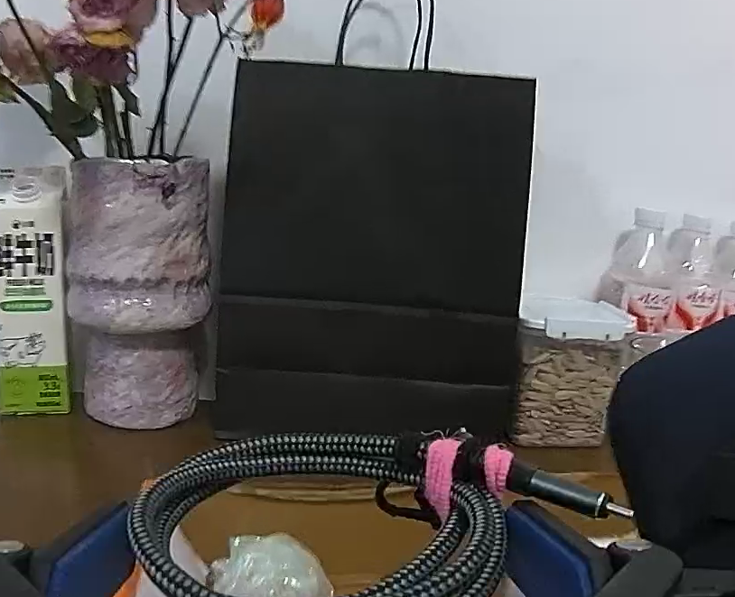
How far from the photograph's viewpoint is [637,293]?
0.64 m

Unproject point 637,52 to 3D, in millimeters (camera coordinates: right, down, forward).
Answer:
(288, -263, 644)

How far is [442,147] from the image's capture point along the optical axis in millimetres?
551

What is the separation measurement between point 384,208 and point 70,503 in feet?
1.12

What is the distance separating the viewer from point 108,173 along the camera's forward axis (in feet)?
1.72

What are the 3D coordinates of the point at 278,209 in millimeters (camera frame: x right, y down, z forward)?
(-74, -75, 558)

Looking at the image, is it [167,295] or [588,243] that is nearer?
[167,295]

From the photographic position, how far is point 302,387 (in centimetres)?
57.7

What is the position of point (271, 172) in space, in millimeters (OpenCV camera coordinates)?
(-79, -105, 553)

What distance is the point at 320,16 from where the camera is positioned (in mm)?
627

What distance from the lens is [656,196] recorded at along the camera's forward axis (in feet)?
2.21

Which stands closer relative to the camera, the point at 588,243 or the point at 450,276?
the point at 450,276

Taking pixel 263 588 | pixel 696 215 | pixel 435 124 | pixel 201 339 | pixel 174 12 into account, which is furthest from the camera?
pixel 696 215

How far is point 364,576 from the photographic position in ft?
1.23

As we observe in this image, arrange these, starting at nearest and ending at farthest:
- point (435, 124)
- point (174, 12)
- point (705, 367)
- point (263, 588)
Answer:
1. point (705, 367)
2. point (263, 588)
3. point (174, 12)
4. point (435, 124)

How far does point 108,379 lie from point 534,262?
436 mm

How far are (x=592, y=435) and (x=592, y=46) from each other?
39.3 cm

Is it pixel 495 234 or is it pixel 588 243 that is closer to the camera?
pixel 495 234

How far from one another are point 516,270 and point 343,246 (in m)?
0.15

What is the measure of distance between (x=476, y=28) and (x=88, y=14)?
38.0cm

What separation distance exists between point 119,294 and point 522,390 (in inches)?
14.35

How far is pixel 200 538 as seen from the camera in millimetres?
362

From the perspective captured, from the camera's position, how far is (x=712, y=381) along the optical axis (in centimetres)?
19.1
